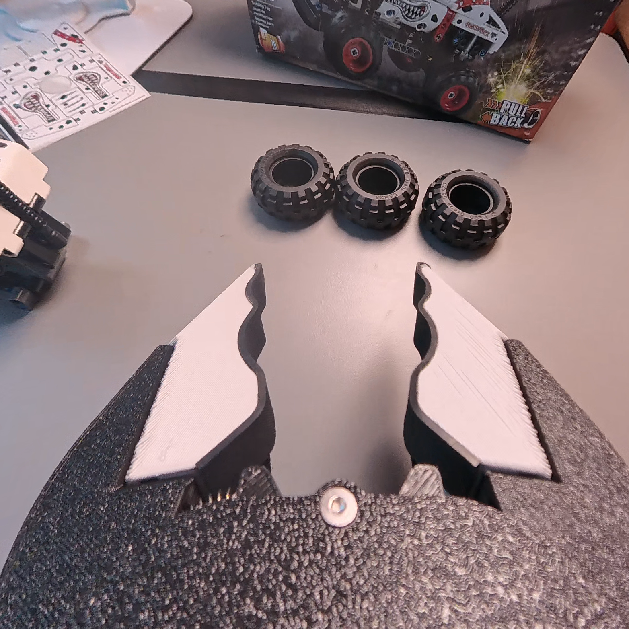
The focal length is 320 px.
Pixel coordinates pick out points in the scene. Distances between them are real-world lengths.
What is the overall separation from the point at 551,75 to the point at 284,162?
0.193 meters

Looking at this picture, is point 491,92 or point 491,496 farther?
point 491,92

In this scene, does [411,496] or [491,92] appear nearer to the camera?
[411,496]

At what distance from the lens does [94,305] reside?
0.205m

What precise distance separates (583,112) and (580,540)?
35.8 centimetres

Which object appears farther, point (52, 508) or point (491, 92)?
point (491, 92)

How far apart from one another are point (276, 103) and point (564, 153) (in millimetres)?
242

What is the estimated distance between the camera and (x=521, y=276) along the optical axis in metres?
0.197

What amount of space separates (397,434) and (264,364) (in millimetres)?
79

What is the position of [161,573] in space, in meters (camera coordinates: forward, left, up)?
(0.049, 0.021, -0.035)

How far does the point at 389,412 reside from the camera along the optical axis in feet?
0.556

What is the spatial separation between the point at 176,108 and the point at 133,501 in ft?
1.018

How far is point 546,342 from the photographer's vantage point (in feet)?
0.584

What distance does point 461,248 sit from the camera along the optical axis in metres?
0.207

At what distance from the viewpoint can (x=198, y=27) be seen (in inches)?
12.94

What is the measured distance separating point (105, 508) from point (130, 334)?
0.503 ft

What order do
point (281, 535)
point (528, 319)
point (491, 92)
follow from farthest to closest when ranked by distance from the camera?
point (491, 92) > point (528, 319) > point (281, 535)

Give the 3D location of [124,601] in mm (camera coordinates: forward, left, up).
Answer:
(47, 24, -37)

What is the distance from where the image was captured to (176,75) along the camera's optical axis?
296mm

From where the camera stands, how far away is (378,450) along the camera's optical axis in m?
0.163

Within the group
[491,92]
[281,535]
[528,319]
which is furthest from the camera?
[491,92]

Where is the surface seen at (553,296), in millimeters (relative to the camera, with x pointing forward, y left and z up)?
(190, -151, 11)

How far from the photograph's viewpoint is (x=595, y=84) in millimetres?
273
